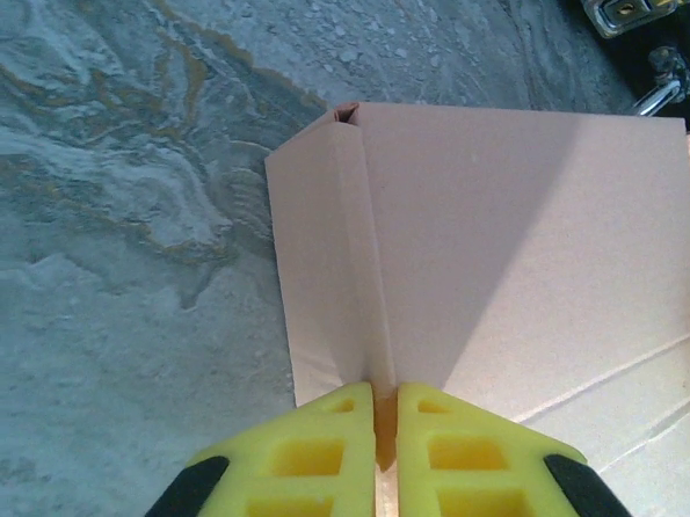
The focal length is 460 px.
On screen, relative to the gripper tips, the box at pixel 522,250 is higher.
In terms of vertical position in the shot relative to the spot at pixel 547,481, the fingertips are further up.
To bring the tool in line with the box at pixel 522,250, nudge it right.
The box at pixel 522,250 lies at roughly 5 inches from the camera.
